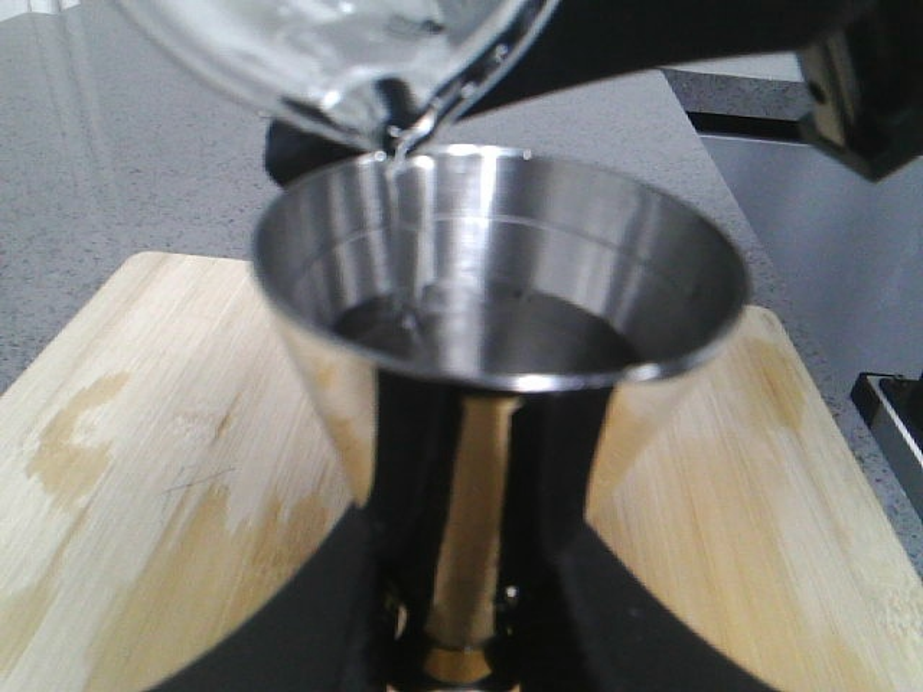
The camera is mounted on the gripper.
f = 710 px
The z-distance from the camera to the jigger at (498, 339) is 3.7 in.
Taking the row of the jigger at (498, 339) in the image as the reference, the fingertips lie below it.
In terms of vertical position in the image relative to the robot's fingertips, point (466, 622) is further down.
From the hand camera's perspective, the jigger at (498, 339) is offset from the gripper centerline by 1.4 in up.
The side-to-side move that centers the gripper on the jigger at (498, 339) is 0.2 in to the right.
